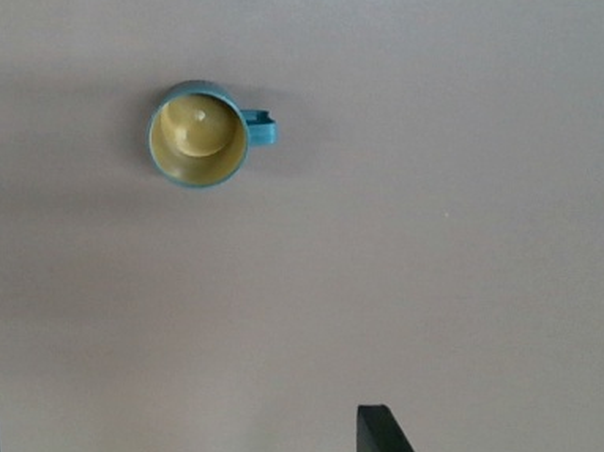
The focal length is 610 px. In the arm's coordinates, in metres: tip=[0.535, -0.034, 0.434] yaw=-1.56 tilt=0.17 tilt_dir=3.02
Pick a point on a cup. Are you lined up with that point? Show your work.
Cup: pixel (202, 137)
Spot straight below the gripper: (211, 132)
Error right in the picture ≈ -0.008 m
Error up in the picture ≈ -0.005 m
Picture right, in the arm's axes = (cos(yaw), sin(yaw)) = (cos(-1.56), sin(-1.56)) = (0.011, -1.000)
Picture up, in the arm's axes = (-sin(yaw), cos(yaw)) = (1.000, 0.011)
Move = error right × picture right + error up × picture up = -0.008 × (0.011, -1.000) + (-0.005) × (1.000, 0.011) = (-0.005, 0.008) m
New position = tip + move = (0.535, -0.034) + (-0.005, 0.008) = (0.530, -0.026) m
Distance to move = √((-0.005)² + 0.008²) = 0.009 m
Lined up (within 0.02 m)? 0.009 < 0.02, so yes
